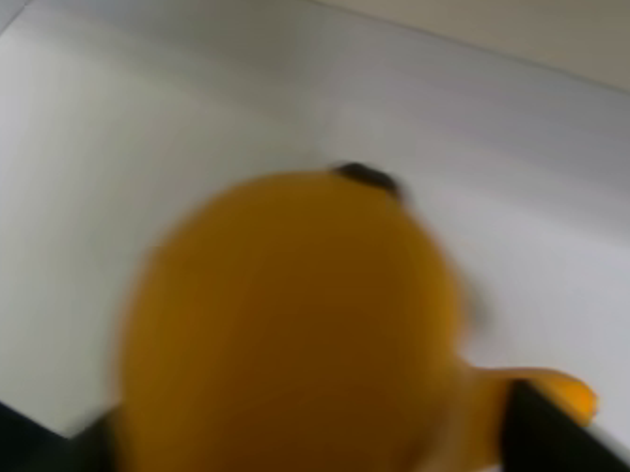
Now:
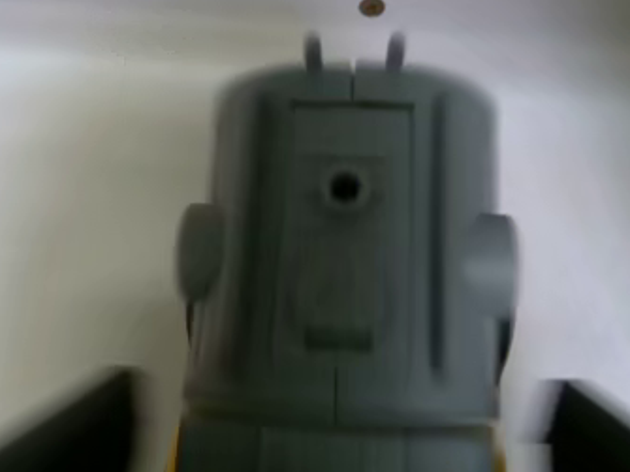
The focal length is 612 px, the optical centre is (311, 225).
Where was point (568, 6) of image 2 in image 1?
out of view
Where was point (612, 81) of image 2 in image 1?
out of view
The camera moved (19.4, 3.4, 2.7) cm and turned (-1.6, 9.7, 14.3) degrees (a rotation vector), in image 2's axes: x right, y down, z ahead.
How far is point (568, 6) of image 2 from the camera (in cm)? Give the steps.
In image 1: out of view, so can't triangulate
Depth by eye ≈ 18.4 cm
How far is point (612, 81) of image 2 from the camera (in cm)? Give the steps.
In image 1: out of view, so can't triangulate
Depth by eye ≈ 17.3 cm
